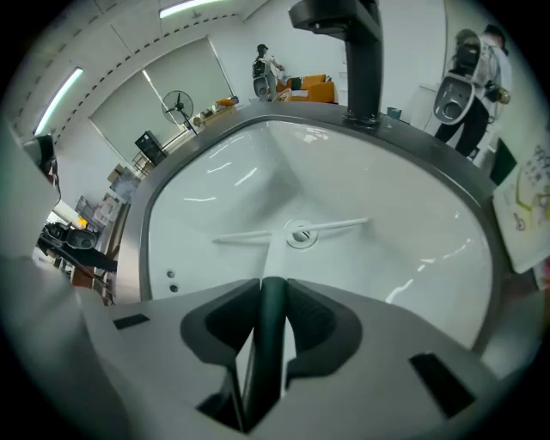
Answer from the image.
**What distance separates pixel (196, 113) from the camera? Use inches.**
It's 100 in away.

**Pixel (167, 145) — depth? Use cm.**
About 264 cm.

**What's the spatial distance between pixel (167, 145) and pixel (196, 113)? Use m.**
Roughly 1.16 m in a straight line.

